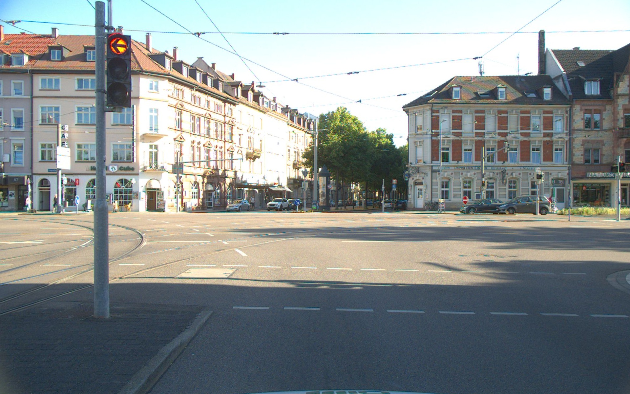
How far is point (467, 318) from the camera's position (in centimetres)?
671

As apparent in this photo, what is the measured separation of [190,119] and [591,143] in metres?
46.1

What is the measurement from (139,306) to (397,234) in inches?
527

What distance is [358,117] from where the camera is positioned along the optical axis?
71494mm

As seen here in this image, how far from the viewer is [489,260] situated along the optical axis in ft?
41.0

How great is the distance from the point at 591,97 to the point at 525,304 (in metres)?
58.4

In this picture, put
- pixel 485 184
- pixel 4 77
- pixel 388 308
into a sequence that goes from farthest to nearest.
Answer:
pixel 4 77, pixel 485 184, pixel 388 308

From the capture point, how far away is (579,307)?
746 cm

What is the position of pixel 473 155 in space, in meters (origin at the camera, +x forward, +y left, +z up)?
(57.94, -16.80, 3.99)

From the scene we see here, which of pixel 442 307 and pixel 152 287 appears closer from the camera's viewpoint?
pixel 442 307

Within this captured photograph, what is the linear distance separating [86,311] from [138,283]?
1954 mm

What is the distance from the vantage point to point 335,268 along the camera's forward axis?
10706 millimetres

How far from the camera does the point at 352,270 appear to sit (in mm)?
10620

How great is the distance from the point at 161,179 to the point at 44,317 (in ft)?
178

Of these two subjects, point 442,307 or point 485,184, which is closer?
point 442,307

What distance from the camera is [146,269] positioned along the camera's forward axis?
1002 cm

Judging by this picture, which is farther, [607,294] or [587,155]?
[587,155]

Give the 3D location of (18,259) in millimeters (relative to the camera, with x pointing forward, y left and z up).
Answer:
(11663, 6645, -1369)

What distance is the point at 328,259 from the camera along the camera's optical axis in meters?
12.0

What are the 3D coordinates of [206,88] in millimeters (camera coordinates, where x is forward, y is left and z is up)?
(67480, 14519, 12811)

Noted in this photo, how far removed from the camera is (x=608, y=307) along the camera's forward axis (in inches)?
295

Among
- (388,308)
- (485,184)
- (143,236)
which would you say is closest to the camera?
(388,308)

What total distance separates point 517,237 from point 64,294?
15.4 metres
